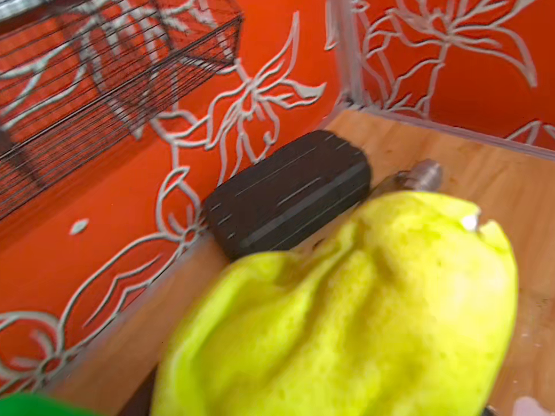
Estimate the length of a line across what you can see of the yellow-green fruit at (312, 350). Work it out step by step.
Real size: about 6.0 cm
Edge pixels: (168, 350), (506, 350)
Size in the image = 506 - 168 = 338 px
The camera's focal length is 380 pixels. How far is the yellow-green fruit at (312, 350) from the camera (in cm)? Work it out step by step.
Depth = focal length * real size / size in the image = 380 * 6.0 / 338 = 6.7 cm
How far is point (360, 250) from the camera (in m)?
0.073
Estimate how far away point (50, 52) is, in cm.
41.6
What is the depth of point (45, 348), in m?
0.492
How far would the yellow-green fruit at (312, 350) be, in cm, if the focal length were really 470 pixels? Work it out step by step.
Depth = focal length * real size / size in the image = 470 * 6.0 / 338 = 8.3 cm
